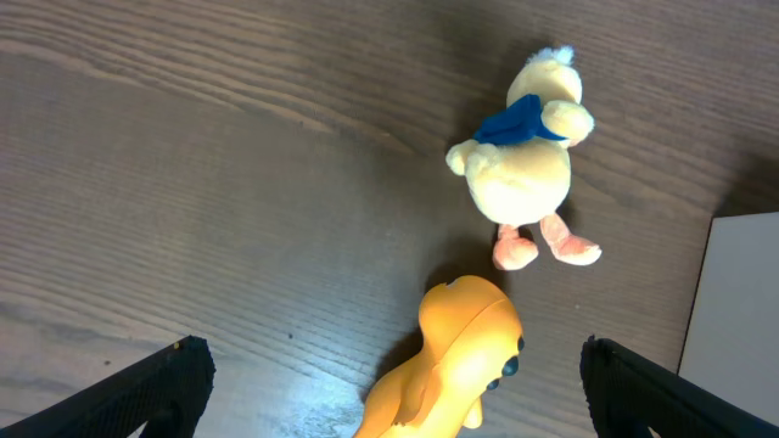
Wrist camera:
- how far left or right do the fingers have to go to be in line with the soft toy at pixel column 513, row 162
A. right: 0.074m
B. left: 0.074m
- A.
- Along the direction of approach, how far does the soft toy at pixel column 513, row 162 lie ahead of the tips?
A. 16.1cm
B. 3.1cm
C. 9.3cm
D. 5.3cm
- A.
